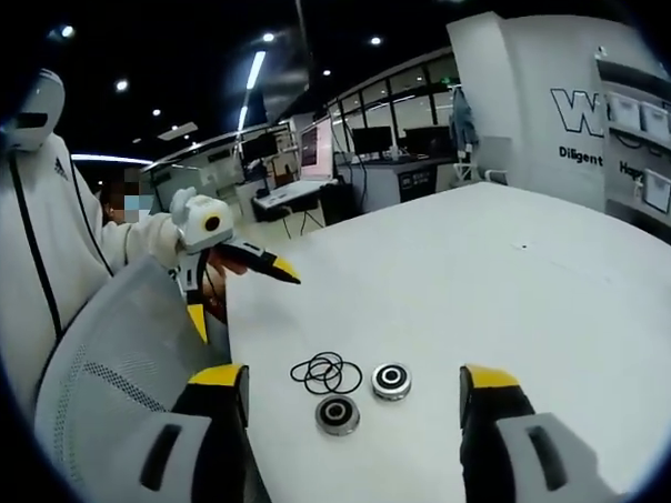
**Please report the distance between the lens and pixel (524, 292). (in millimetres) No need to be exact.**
About 281 millimetres

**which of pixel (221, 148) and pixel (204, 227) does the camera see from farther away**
Pixel (221, 148)

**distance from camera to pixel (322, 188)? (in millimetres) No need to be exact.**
About 769 millimetres

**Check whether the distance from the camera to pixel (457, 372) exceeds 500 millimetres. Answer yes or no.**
No

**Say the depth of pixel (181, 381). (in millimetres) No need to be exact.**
About 208 millimetres

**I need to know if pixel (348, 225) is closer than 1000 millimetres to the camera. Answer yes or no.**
Yes

